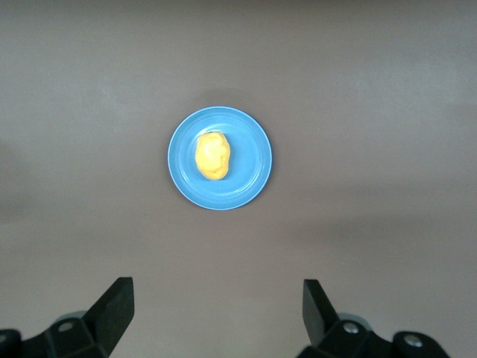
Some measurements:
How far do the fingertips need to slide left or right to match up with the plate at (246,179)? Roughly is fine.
3 cm right
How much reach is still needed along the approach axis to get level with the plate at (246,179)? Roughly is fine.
42 cm
